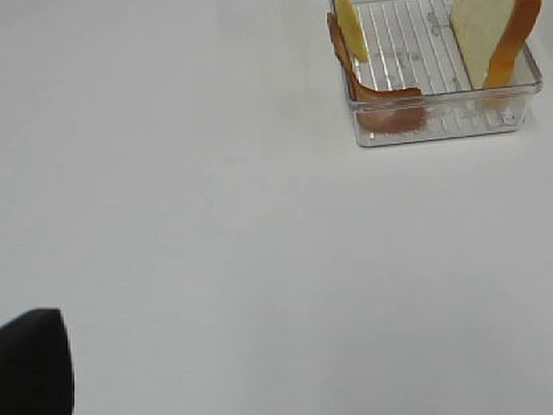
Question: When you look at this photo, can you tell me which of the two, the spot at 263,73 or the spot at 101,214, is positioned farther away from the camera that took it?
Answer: the spot at 263,73

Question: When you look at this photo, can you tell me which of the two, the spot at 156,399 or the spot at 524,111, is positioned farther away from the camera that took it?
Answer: the spot at 524,111

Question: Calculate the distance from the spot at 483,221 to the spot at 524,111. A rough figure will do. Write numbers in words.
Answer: four inches

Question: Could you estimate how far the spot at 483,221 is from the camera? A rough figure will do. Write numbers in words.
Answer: seventeen inches

